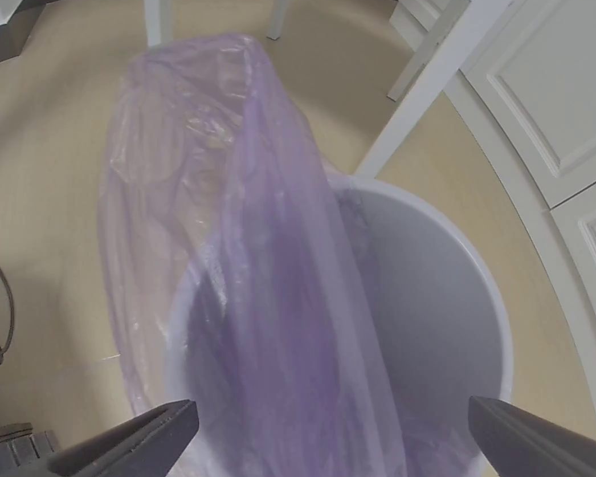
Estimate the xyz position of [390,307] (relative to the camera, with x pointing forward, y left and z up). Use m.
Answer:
(0.254, -0.084, -0.062)

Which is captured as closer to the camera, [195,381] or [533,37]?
[195,381]

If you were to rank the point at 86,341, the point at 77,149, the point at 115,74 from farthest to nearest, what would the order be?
the point at 115,74, the point at 77,149, the point at 86,341

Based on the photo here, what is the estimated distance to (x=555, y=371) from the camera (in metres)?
0.444

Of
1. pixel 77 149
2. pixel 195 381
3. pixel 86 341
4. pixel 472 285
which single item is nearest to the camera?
pixel 195 381

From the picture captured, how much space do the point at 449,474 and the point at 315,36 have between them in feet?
2.907

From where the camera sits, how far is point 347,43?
71.7 cm

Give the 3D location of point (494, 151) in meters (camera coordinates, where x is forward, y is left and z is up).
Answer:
(0.627, -0.484, 0.224)

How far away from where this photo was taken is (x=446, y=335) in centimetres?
21.3

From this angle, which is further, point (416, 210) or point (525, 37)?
point (525, 37)

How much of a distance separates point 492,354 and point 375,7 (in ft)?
3.816

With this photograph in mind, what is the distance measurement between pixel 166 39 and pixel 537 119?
27.68 inches

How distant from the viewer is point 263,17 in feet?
2.259

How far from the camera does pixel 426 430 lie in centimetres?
16.9

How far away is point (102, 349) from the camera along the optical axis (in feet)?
1.054

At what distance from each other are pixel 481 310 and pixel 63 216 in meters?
0.528

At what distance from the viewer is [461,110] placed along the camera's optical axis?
691mm

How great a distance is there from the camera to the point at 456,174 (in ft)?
1.953

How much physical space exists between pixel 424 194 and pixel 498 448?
541mm

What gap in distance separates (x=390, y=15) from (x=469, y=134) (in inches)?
22.94

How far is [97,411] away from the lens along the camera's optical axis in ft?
0.947

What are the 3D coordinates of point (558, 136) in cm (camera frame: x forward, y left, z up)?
(45.7, -52.9, 22.2)
